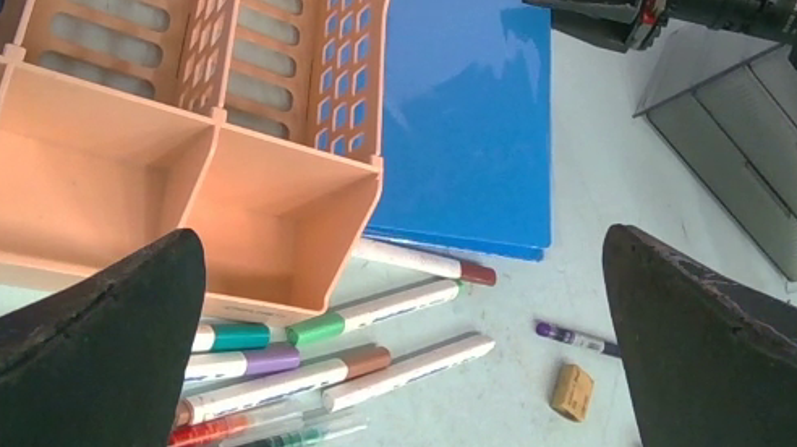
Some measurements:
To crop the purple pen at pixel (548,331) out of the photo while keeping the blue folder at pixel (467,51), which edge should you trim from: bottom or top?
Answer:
Bottom.
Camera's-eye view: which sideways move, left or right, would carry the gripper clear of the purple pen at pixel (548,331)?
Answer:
Left.
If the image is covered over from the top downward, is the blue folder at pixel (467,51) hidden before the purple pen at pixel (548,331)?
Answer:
Yes.
